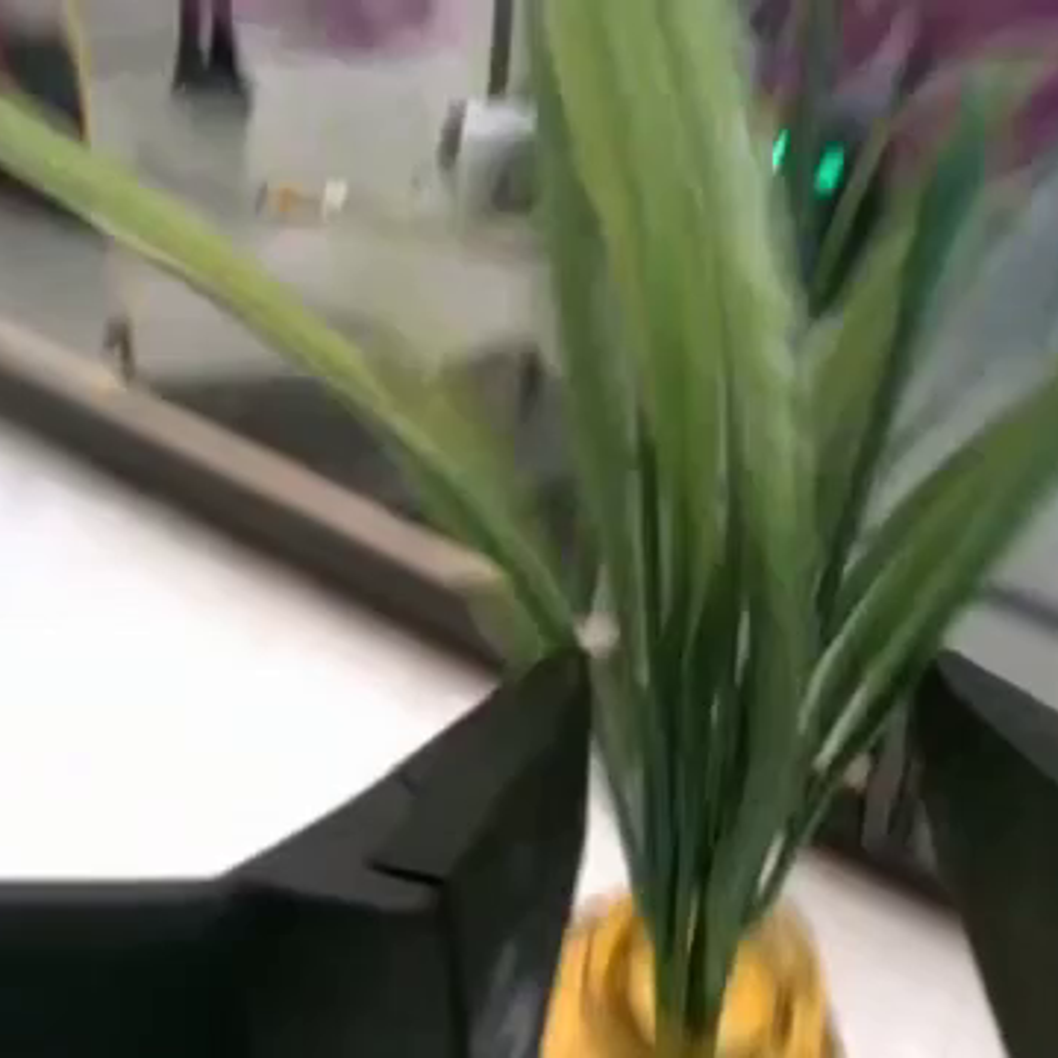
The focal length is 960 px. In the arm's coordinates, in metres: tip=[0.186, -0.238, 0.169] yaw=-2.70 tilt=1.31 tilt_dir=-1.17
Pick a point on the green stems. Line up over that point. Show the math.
Green stems: at (700, 592)
Going straight down, the gripper lands at: (760, 696)
Offset right in the picture ≈ -0.010 m
Offset up in the picture ≈ 0.000 m
Picture right, in the arm's axes = (cos(yaw), sin(yaw)) = (cos(-2.70), sin(-2.70)) = (-0.904, -0.427)
Picture up, in the arm's axes = (-sin(yaw), cos(yaw)) = (0.427, -0.904)
Move = offset right × picture right + offset up × picture up = -0.010 × (-0.904, -0.427) + 0.000 × (0.427, -0.904) = (0.009, 0.004) m
Goal = tip + move = (0.186, -0.238) + (0.009, 0.004) = (0.195, -0.234) m
Length of the move = √(0.009² + 0.004²) = 0.010 m
Lined up before moving (within 0.02 m)? 0.010 < 0.02, so yes
